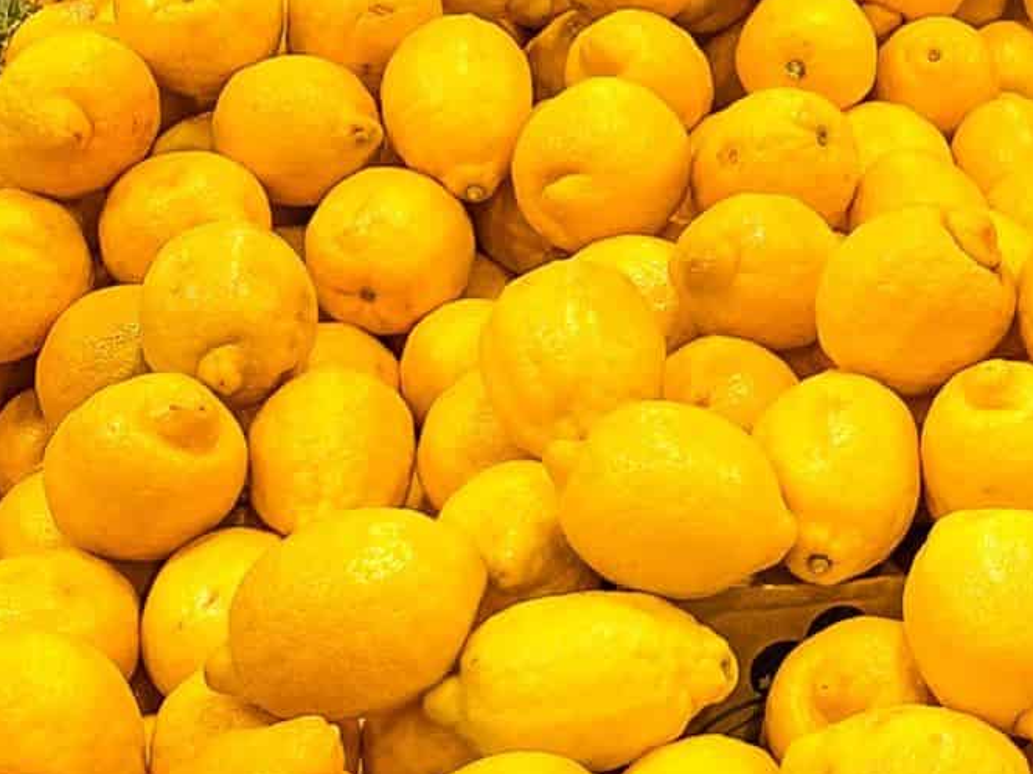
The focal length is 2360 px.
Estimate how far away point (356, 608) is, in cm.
65.6
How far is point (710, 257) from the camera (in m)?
0.759
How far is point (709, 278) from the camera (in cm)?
76.4
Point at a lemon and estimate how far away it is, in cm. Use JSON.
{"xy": [586, 678], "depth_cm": 66.6}
